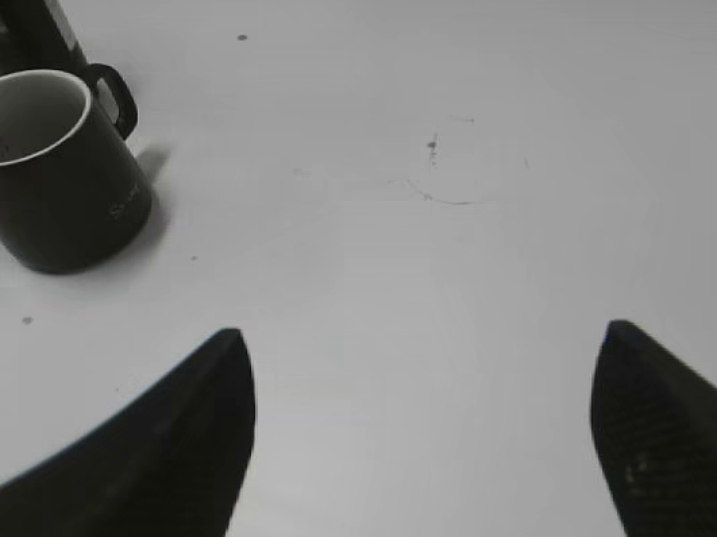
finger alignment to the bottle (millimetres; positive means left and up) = (251, 14)
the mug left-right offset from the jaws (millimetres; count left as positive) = 186
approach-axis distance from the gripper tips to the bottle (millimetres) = 365
